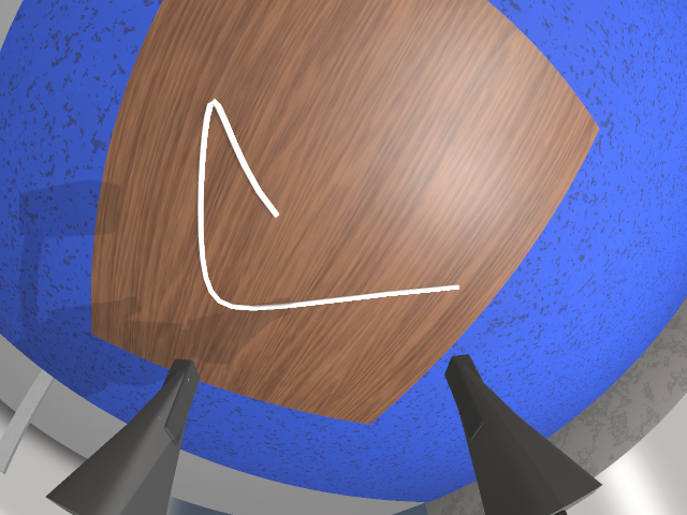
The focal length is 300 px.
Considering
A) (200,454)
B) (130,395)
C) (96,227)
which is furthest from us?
(200,454)

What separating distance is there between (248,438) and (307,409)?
0.100 metres

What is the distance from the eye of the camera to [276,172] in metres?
0.164

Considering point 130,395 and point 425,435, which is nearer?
point 130,395

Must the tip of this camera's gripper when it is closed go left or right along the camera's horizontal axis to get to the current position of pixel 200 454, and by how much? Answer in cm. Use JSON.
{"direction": "left", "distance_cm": 18.6}

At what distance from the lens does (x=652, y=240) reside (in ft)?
0.791

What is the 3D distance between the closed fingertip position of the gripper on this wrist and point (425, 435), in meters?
0.324

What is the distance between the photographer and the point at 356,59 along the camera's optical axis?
5.47 inches

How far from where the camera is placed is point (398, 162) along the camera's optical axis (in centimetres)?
17.0

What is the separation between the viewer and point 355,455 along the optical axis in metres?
0.347

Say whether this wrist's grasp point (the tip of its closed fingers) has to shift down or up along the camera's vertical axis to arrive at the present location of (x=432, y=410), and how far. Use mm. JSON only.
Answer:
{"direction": "down", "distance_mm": 132}

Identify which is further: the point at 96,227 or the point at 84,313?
the point at 84,313

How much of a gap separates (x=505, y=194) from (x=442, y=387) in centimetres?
20.6

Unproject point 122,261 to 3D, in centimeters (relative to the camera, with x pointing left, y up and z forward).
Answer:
(15.8, -0.3, 17.6)

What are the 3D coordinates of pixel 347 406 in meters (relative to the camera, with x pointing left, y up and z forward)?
(-0.006, -0.150, 0.280)

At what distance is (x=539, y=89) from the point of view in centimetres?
15.3

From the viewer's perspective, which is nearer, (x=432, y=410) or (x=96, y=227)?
(x=96, y=227)

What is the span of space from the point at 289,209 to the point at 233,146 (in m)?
0.050

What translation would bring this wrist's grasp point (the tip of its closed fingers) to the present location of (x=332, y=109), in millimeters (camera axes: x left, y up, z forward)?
(-2, 124, 45)

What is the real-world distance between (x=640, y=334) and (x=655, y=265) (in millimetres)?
182

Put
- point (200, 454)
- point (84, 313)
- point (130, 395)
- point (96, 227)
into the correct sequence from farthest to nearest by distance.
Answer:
point (200, 454) > point (130, 395) > point (84, 313) > point (96, 227)

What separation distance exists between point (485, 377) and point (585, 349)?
0.602ft

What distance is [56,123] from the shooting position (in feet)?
0.394

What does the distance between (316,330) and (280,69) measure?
18.0 centimetres

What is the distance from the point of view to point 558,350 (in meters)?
0.297

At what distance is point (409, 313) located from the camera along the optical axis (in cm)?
22.8

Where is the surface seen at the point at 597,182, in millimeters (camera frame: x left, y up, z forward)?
(-223, 64, 193)
